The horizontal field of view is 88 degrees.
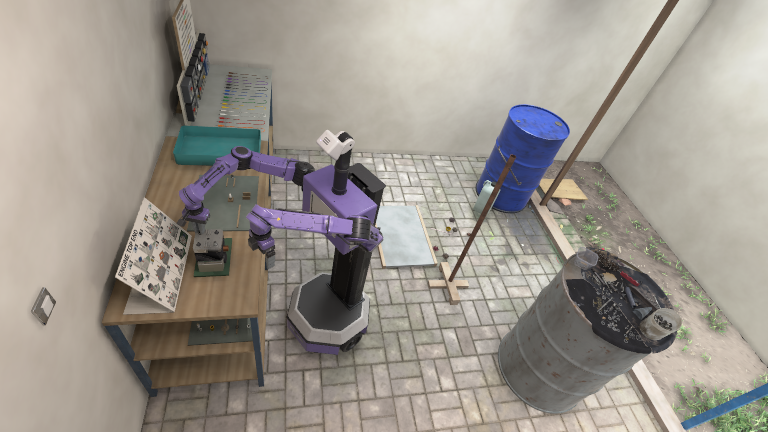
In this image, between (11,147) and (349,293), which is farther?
(349,293)

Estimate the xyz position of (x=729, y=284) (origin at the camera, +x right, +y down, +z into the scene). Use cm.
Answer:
(286.7, 56.8, 330.3)

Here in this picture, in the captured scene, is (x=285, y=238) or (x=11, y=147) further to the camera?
(x=285, y=238)

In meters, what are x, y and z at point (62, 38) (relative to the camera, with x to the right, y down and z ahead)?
(-1.078, -0.595, 1.335)

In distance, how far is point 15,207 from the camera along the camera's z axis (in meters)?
1.106

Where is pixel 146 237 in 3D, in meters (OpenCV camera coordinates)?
(-0.994, 0.090, 1.665)

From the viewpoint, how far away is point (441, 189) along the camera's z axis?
3.833 meters

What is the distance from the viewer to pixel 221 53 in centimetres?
309.4

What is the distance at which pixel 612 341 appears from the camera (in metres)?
1.867

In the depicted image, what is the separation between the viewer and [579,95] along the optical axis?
393.8 centimetres

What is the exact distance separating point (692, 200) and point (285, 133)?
148.33 inches

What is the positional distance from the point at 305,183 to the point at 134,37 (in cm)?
114.6

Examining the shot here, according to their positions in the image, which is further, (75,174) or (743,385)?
(743,385)

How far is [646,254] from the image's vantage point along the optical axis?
3.706 meters

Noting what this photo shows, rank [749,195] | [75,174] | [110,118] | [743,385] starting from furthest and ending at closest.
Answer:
[749,195], [743,385], [110,118], [75,174]

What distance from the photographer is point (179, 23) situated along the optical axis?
7.469 feet

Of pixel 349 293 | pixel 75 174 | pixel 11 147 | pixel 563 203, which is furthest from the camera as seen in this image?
pixel 563 203

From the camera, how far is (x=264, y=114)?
9.082 ft

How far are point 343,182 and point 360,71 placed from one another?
6.545 ft

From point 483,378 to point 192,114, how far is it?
2.483 metres

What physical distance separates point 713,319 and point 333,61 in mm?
3777

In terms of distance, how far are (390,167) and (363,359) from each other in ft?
6.508

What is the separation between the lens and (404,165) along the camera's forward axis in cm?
399.9
